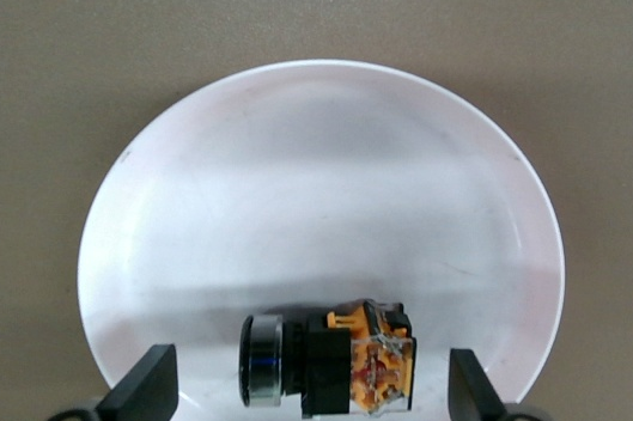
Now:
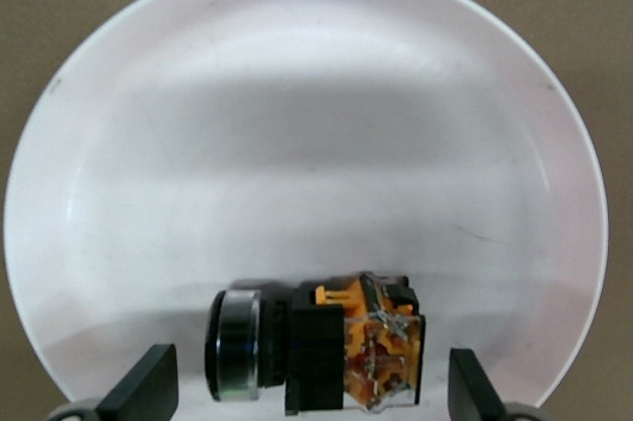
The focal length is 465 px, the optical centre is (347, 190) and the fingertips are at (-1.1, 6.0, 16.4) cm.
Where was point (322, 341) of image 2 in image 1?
[333, 358]
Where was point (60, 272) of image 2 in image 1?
[116, 297]
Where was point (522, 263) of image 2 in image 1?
[497, 292]
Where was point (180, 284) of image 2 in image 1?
[212, 307]
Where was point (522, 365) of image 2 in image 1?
[499, 377]
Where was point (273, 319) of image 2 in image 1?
[293, 340]
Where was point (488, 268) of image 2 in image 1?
[469, 295]
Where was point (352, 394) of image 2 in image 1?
[356, 401]
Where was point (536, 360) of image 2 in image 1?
[510, 372]
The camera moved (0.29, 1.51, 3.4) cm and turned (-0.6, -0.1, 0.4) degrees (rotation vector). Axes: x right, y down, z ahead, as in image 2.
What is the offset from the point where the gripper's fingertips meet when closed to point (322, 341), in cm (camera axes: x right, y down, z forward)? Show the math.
In image 1: (333, 358)
Lens distortion: small
With the camera's turn undone = (333, 358) rotated by (0.6, 0.1, -0.4) degrees = (335, 353)
Disparity in x = 335 − 322 = 13 px
Pixels from centre = 335 − 347 = -12 px
Depth = (focal length × move right − pixels from centre × move ahead) ÷ disparity = (465 × 0.29 − (-12) × 3.4) ÷ 13 = (134.85 − (-40.8)) ÷ 13 = 175.65 ÷ 13 = 13.5 cm
Right of the camera = (x − centre x) × depth ÷ focal length = (322 − 347) × 13.5 ÷ 465 = -0.7 cm
Down from the camera = (y − centre y) × depth ÷ focal length = (341 − 190) × 13.5 ÷ 465 = 4.4 cm
Offset = (right, down, depth) − fingertips = (-0.7, 4.4, 13.5) − (-1.1, 6.0, 16.4) = (0.4, -1.6, -2.9) cm
Between the fingers? no
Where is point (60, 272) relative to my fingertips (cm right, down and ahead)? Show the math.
In image 1: (116, 297)
Lens distortion: small
With the camera's turn undone = (116, 297) rotated by (0.6, 0.1, -0.4) degrees = (118, 293)
Disparity in x = 118 − 60 = 58 px
Pixels from centre = 118 − 347 = -229 px
Depth = (focal length × move right − pixels from centre × move ahead) ÷ disparity = (465 × 0.29 − (-229) × 3.4) ÷ 58 = (134.85 − (-778.6)) ÷ 58 = 913.45 ÷ 58 = 15.7 cm
Right of the camera = (x − centre x) × depth ÷ focal length = (60 − 347) × 15.7 ÷ 465 = -9.7 cm
Down from the camera = (y − centre y) × depth ÷ focal length = (272 − 190) × 15.7 ÷ 465 = 2.8 cm
Offset = (right, down, depth) − fingertips = (-9.7, 2.8, 15.7) − (-1.1, 6.0, 16.4) = (-8.6, -3.2, -0.7) cm
Between the fingers? no
